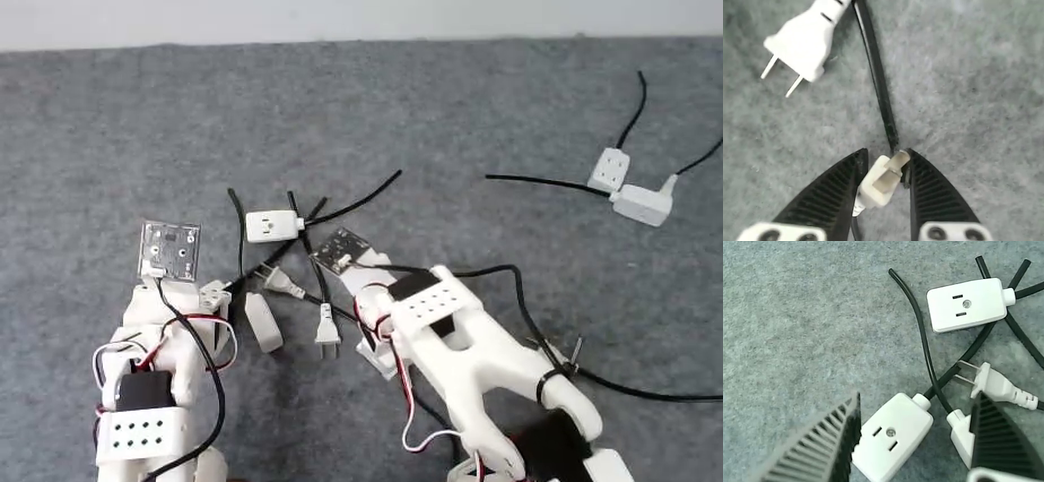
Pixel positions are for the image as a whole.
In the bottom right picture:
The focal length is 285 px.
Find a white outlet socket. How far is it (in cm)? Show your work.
Pixel: (892, 438)
Edge pixels: (860, 471), (924, 397)
Size in pixels = √((924 - 860)² + (471 - 397)²) = 98 px
Physical size ≈ 5.7 cm
Depth = focal length × physical size / size in pixels = 285 × 5.7 / 98 = 16.6 cm
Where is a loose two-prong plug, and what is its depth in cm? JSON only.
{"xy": [993, 385], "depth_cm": 17.8}
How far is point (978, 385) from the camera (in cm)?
17.6
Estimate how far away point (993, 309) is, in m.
0.19
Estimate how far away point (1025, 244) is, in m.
0.24
